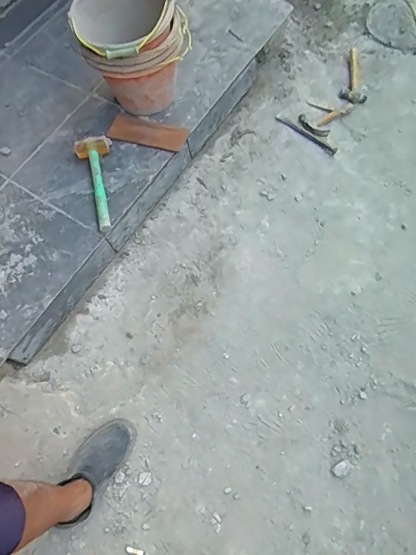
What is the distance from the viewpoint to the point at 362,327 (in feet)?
3.66

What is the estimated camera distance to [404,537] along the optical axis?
0.93 meters

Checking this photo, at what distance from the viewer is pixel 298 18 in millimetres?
1736

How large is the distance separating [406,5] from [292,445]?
1.82 meters

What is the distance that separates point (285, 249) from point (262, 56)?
0.81 m

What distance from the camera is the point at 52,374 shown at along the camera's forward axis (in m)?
1.09

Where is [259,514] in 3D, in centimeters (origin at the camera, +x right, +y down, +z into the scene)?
(12.1, 55.7, 94.1)

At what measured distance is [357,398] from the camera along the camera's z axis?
1.05m

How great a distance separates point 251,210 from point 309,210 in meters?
0.18

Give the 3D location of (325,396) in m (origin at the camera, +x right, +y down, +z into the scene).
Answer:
(0.309, 0.312, 1.050)

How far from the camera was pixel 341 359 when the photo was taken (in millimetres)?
1085

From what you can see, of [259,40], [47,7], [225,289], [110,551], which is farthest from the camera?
[47,7]

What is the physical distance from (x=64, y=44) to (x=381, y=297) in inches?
55.54

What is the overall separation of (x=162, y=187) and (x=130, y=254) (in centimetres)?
23.9

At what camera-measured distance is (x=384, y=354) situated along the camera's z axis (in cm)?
108.8

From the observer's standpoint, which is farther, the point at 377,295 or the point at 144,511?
the point at 377,295

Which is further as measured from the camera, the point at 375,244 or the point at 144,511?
the point at 375,244

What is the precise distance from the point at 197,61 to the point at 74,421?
3.953ft

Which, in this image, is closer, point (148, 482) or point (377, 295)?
point (148, 482)

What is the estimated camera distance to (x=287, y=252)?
46.81 inches

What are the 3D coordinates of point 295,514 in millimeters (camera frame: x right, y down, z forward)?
(206, 559, 945)

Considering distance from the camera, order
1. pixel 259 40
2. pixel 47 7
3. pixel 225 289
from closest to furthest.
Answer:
pixel 225 289 < pixel 259 40 < pixel 47 7

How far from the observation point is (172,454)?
1.00 m
